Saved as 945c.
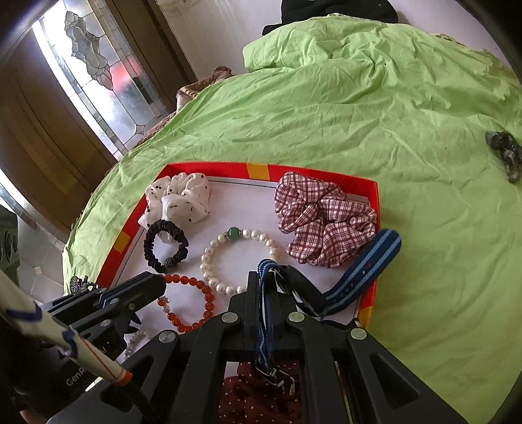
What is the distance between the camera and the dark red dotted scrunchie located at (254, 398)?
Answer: 92 mm
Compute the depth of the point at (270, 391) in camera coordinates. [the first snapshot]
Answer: 93 mm
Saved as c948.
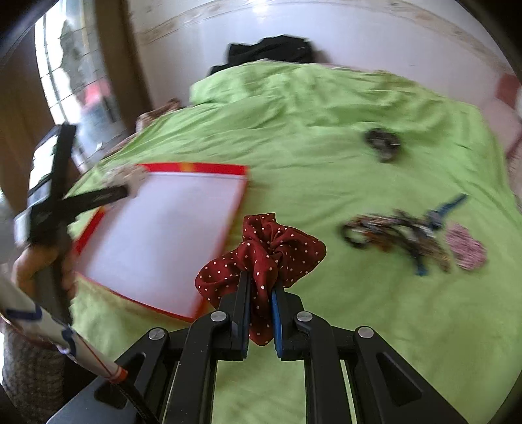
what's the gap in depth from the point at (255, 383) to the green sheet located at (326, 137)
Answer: 276 mm
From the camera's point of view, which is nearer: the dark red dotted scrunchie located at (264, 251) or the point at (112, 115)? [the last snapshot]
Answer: The dark red dotted scrunchie located at (264, 251)
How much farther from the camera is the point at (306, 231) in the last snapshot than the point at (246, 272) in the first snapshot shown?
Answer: 101 mm
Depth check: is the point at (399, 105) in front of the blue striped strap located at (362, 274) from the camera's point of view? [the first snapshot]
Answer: No
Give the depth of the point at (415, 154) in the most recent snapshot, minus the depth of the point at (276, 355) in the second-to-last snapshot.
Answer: 303 mm
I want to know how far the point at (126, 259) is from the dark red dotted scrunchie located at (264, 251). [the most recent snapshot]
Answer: 242 mm
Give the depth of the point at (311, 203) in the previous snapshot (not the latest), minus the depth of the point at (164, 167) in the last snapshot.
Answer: -210 mm
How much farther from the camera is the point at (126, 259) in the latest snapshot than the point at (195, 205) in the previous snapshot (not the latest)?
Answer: 48 mm
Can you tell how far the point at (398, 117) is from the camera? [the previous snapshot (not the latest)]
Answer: 238 mm
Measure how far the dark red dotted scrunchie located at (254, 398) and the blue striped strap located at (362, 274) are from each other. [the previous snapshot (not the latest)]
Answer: 109 mm
